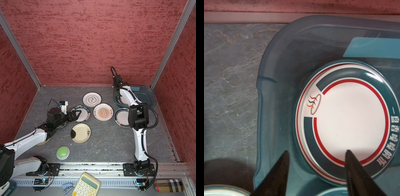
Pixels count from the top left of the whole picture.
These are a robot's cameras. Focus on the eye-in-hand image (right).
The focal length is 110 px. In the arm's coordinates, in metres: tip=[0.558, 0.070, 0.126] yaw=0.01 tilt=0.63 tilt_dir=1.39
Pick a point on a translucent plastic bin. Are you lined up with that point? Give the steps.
Translucent plastic bin: pixel (276, 50)
Spot straight below the gripper: (307, 137)
Error right in the image ≈ -0.040 m
Error up in the image ≈ 0.099 m
Image right, in the arm's axes = (cos(yaw), sin(yaw)) = (cos(0.01), sin(0.01)) = (1.000, 0.010)
Image up, in the arm's axes = (-sin(yaw), cos(yaw)) = (-0.010, 1.000)
Move = error right · image right + error up · image up = -0.040 · (1.000, 0.010) + 0.099 · (-0.010, 1.000) = (-0.041, 0.099) m
Target = tip + move = (0.558, 0.070) + (-0.041, 0.099) = (0.517, 0.169) m
Length of the move = √((-0.041)² + 0.099²) = 0.107 m
Lined up (within 0.02 m)? 0.107 ≥ 0.02, so no
